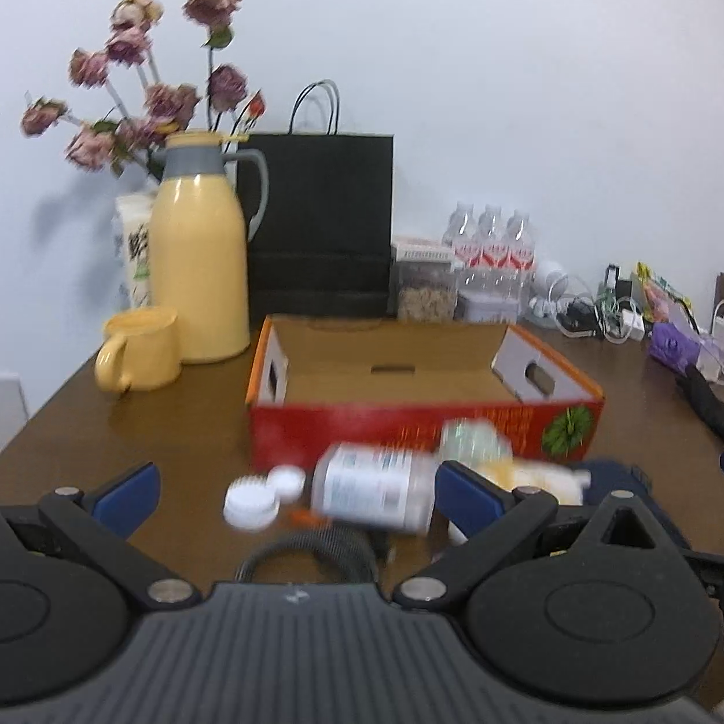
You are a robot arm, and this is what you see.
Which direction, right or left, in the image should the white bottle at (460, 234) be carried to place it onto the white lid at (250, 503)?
left

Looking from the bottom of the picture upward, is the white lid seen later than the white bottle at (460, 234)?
no

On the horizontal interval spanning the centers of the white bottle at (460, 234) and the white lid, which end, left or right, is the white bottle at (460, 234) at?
right

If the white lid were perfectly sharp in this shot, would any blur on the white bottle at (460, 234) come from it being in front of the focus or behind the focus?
behind the focus

